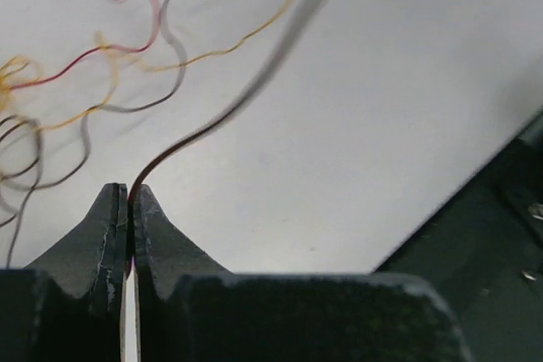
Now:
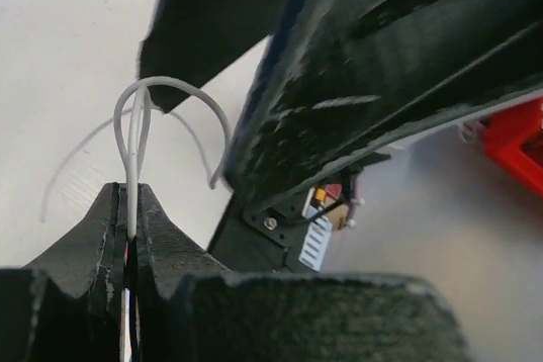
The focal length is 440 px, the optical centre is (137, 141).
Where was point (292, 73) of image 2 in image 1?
moved
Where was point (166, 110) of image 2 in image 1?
moved
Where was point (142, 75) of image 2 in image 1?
moved
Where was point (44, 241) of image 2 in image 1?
[247, 115]
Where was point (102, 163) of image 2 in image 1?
[338, 55]
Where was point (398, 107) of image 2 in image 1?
moved
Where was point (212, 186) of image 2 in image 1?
[471, 134]
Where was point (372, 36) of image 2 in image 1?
moved
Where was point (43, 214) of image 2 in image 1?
[254, 85]
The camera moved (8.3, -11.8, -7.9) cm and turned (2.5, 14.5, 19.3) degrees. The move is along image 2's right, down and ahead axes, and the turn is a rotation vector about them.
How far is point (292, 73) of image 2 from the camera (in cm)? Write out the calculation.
In image 1: it moved, so can't triangulate
Estimated depth ≈ 7.9 cm
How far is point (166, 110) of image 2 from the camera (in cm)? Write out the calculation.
In image 1: it moved, so can't triangulate
Estimated depth ≈ 14.9 cm
